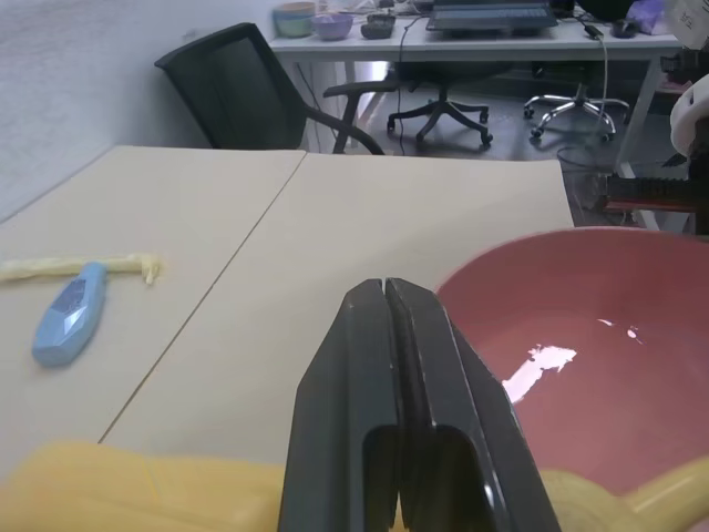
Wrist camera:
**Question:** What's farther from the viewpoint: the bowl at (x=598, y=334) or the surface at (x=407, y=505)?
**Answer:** The farther one is the bowl at (x=598, y=334).

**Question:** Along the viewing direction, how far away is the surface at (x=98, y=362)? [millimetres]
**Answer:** Maybe 404 millimetres.

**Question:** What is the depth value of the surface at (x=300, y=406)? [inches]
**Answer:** That's 2.6 inches.

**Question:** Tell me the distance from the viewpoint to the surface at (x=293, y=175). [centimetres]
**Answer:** Approximately 67.8 centimetres.

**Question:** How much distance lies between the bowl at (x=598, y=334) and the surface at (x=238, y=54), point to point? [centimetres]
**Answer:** Around 103.2 centimetres.

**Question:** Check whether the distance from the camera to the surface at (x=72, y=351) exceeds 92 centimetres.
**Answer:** No.

